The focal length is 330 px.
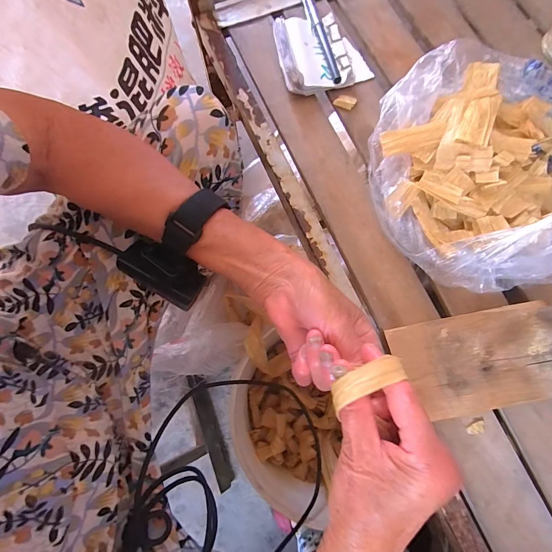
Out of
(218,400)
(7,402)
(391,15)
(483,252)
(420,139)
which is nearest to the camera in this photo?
(7,402)

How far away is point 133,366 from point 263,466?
0.826 ft

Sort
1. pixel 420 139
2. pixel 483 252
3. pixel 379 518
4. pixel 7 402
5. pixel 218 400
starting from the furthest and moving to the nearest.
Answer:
pixel 218 400, pixel 420 139, pixel 483 252, pixel 7 402, pixel 379 518

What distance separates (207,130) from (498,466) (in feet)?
1.310

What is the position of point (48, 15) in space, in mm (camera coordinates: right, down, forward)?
(-178, -204, 267)

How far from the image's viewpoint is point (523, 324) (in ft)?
0.993

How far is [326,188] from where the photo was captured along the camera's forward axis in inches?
14.48

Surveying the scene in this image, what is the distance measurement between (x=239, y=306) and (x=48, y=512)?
1.101 feet

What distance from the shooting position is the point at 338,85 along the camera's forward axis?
0.389 m

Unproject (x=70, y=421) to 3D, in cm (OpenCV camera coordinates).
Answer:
(-16.6, 11.8, 26.4)

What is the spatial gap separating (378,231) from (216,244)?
0.183 m

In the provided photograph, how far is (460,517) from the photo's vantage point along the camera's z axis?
279 mm

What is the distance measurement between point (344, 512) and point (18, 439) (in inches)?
8.38

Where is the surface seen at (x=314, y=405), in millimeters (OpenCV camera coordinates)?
(57, 191, 479)

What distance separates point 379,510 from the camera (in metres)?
0.177

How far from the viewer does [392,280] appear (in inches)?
13.24

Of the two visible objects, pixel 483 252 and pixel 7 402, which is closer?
pixel 7 402

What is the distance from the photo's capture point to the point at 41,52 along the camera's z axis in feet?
0.907

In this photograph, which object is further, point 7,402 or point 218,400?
point 218,400

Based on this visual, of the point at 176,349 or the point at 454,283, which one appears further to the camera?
the point at 176,349

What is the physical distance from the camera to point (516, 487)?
0.285 m

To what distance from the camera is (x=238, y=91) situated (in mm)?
396

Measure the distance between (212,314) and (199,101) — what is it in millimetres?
325
